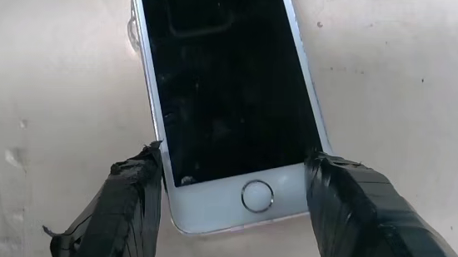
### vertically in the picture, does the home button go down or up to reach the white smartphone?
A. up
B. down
A

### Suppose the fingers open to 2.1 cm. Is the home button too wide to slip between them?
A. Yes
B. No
B

